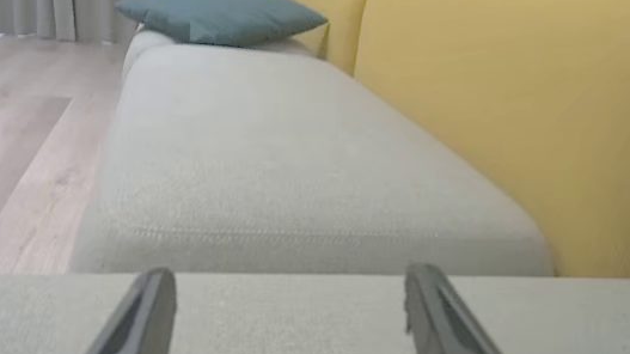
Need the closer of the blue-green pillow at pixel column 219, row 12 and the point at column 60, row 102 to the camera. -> the blue-green pillow at pixel column 219, row 12
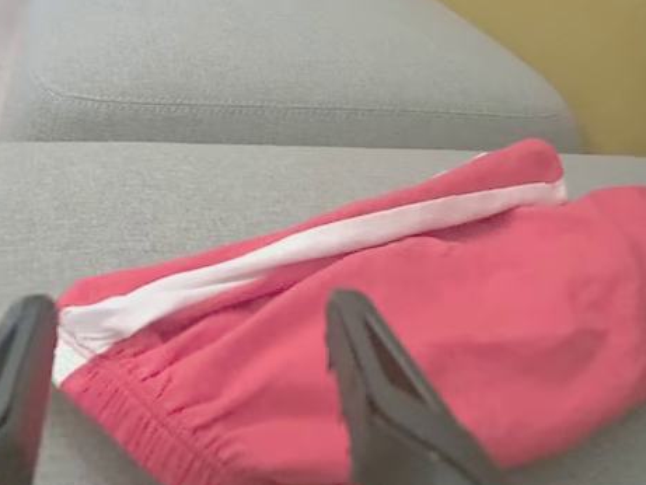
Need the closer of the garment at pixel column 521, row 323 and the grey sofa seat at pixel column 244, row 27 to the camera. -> the garment
